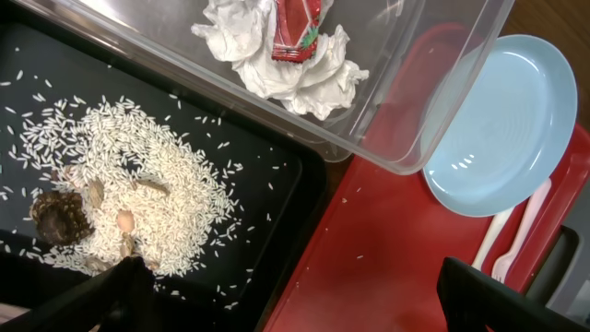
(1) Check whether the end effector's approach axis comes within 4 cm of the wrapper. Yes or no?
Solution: No.
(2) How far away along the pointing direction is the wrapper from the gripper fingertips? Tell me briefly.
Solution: Looks like 16.1 cm.
